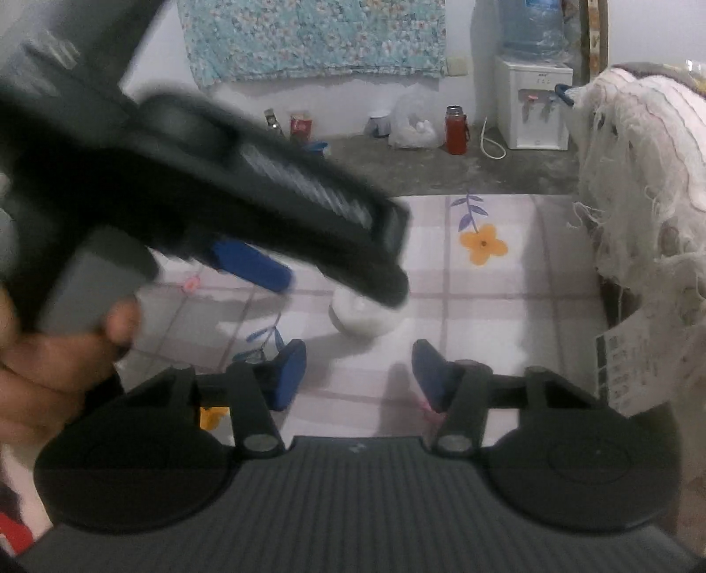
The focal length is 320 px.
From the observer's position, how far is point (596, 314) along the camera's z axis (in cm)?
17.4

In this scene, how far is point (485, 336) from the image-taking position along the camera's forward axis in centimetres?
18.8

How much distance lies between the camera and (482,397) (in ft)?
0.244

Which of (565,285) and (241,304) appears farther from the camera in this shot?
(241,304)

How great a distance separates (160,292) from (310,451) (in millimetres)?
288

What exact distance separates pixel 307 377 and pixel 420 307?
0.084m

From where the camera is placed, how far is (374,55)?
3.861 feet

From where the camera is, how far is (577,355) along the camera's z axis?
16.3 centimetres

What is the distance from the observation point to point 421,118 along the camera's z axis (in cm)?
133.9

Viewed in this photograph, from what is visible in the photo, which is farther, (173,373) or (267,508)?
(173,373)

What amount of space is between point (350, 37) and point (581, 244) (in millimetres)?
1368

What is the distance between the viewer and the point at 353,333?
0.688 feet

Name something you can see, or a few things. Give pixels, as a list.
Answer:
- white water dispenser [534, 106]

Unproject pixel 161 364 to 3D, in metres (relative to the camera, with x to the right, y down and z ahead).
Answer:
(-0.160, 0.071, 0.230)

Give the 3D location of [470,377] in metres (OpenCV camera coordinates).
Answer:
(0.031, 0.027, 0.086)

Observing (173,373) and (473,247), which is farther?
(473,247)

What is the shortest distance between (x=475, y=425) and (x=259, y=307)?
0.664 feet

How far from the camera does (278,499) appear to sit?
0.145 feet
